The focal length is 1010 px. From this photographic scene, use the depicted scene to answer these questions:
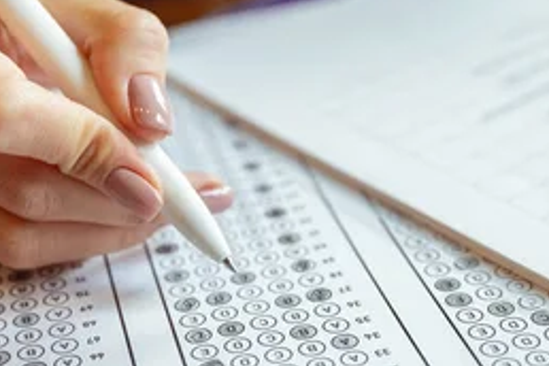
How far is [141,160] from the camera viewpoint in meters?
0.32

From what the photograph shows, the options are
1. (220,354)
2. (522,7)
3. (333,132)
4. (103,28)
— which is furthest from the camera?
(522,7)

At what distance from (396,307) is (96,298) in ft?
0.33

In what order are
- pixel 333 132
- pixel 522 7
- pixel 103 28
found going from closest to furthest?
1. pixel 103 28
2. pixel 333 132
3. pixel 522 7

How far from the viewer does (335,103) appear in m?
0.46

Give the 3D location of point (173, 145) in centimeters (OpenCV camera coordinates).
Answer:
(-4, -2, 45)

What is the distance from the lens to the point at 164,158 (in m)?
0.34

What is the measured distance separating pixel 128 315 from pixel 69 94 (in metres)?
0.08

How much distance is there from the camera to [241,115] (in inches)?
18.1

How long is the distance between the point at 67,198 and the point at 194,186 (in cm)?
5

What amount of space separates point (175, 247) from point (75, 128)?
0.23 ft

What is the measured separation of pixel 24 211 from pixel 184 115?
153 mm

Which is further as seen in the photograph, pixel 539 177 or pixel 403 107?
pixel 403 107

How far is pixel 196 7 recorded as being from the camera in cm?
68

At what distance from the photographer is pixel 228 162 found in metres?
0.43

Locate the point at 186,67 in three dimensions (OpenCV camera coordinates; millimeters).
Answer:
(-45, -59, 517)

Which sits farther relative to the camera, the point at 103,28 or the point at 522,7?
the point at 522,7

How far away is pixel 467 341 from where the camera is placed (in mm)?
299

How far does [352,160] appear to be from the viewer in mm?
411

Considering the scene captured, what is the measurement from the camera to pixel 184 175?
348mm

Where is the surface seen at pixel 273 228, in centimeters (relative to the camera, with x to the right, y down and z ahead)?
(0, 2, 37)

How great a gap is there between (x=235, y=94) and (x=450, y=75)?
10 cm

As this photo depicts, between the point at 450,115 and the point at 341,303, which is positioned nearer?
the point at 341,303
